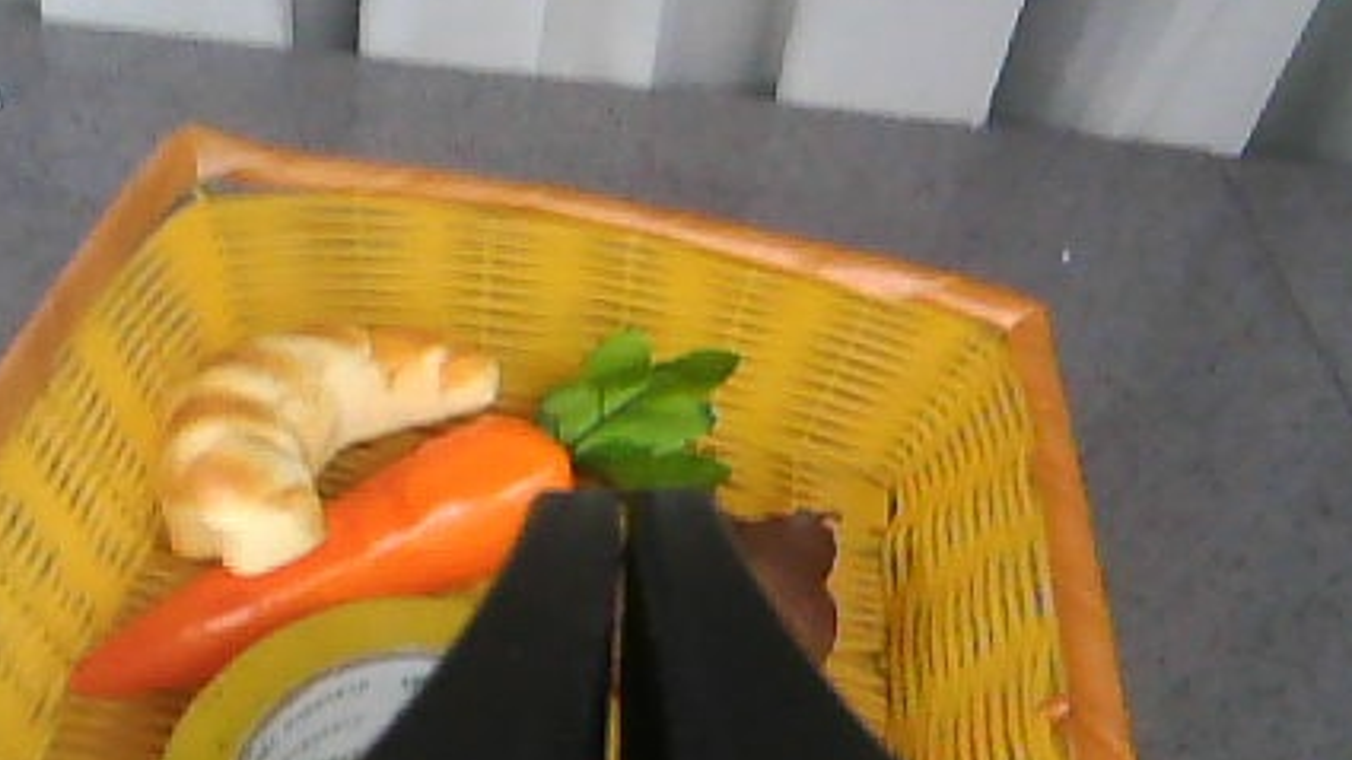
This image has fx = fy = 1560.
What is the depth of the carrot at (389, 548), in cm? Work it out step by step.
Actual size ≈ 12.4 cm
Opposite edges: (154, 688), (562, 446)
Size in the image = √((562 - 154)² + (688 - 446)²) = 474 px
Distance from the camera = focal length · actual size / size in the image = 1560 · 12.4 / 474 = 40.8 cm
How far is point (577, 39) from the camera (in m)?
0.67
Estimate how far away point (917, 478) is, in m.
0.49
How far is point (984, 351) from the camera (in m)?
0.50
